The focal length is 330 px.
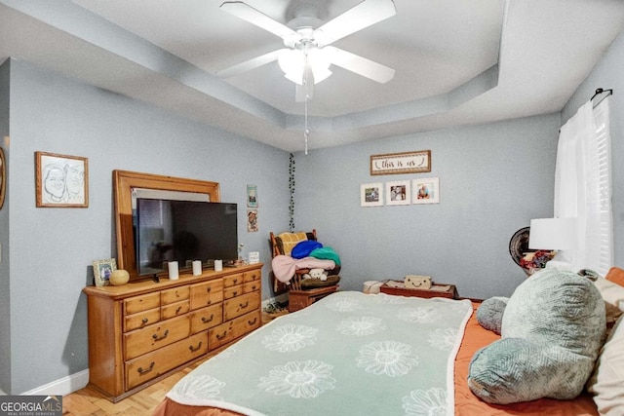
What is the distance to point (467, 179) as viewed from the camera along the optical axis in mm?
4047

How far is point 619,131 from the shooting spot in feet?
6.67

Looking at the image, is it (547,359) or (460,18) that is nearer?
(547,359)

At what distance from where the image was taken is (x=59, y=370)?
8.09 ft

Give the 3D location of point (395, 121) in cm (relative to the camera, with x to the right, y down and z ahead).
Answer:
(99, -103, 386)

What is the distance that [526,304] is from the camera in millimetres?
1397

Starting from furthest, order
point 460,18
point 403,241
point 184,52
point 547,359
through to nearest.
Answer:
point 403,241 > point 184,52 > point 460,18 > point 547,359

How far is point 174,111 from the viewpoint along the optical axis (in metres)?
3.36

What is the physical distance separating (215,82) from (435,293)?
330 centimetres

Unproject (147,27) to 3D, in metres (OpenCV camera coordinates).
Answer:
(-1.12, -1.23, 2.23)

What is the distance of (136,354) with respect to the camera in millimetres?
2488

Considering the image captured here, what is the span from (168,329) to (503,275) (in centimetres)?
363

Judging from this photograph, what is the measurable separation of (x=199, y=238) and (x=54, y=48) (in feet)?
6.09

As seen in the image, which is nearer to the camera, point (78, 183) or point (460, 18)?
point (460, 18)

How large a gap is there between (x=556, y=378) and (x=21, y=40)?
10.7 ft

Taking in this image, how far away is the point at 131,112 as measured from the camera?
3.01 m

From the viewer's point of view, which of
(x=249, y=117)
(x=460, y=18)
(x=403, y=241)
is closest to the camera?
(x=460, y=18)

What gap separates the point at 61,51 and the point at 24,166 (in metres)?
0.85

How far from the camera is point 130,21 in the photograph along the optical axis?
85.3 inches

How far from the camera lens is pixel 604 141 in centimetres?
226

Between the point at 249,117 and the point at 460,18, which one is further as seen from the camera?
the point at 249,117

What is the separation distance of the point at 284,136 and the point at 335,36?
2.54 meters

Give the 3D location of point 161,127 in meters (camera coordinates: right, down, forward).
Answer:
(-1.52, -0.81, 3.29)
